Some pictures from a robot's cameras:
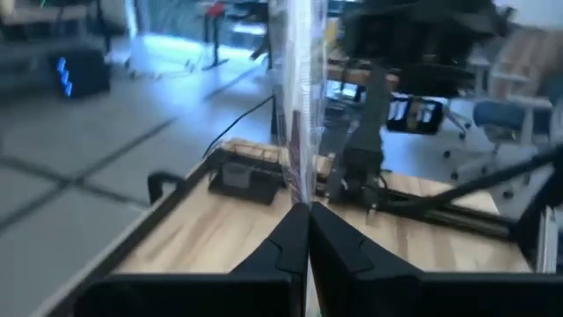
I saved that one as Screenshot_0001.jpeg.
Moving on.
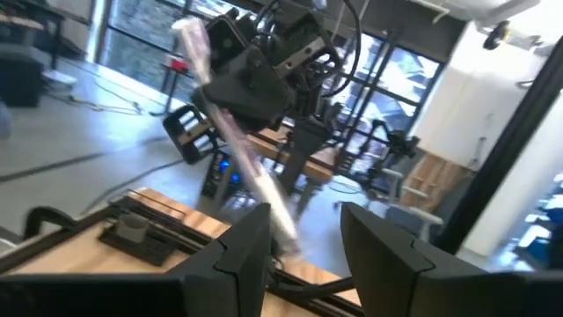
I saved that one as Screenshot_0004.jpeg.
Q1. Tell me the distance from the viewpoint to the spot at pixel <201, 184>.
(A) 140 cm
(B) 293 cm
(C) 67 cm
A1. B

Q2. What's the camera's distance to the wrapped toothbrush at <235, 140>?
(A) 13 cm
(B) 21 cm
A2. B

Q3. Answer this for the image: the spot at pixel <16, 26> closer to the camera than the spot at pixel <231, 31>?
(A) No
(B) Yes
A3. A

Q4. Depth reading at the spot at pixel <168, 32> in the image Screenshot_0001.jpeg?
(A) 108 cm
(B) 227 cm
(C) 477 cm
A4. C

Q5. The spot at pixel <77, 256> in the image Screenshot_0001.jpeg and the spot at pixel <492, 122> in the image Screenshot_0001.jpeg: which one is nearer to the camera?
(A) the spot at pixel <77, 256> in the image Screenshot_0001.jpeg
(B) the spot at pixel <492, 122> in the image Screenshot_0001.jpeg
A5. A

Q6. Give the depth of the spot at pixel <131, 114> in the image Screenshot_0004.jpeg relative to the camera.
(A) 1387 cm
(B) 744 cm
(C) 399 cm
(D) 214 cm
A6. C

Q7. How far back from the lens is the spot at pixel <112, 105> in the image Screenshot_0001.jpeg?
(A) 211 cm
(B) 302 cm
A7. B

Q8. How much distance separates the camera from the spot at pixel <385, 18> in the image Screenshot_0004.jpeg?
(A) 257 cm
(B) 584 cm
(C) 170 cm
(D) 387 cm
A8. D

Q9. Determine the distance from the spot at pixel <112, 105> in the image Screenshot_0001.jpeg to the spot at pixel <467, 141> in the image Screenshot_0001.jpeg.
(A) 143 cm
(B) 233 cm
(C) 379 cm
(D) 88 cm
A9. C

